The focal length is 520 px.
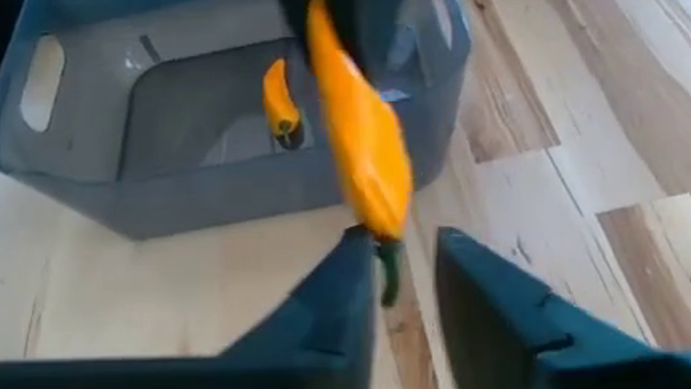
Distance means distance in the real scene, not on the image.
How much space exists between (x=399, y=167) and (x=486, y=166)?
156mm

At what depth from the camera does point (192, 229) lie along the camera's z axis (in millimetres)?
262

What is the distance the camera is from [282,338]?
0.207 ft

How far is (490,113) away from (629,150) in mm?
69

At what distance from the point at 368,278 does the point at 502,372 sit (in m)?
0.023

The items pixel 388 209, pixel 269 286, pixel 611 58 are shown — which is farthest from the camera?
pixel 611 58

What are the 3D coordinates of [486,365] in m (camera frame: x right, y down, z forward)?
(0.020, 0.025, 0.076)

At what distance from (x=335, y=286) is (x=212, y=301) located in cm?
18.2

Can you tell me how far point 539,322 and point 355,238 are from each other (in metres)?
0.040

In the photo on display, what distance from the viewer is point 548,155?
9.91 inches

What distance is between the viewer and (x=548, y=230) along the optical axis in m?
0.234

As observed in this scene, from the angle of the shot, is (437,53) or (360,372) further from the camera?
(437,53)

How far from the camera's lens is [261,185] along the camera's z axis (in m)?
0.234

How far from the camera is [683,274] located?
21.4 cm

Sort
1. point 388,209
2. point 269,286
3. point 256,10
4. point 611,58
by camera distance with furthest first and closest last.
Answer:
1. point 256,10
2. point 611,58
3. point 269,286
4. point 388,209

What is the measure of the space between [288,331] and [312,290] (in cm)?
1.2

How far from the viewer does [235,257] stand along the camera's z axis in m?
0.254

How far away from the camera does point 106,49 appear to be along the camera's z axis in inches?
11.85

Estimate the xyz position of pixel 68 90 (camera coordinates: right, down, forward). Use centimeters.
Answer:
(-13.9, -5.2, 26.4)

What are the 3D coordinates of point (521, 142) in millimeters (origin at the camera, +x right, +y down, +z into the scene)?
(89, -26, 258)

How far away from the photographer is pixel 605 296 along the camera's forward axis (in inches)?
8.49

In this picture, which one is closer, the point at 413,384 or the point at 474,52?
the point at 413,384

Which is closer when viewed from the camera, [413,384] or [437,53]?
[413,384]
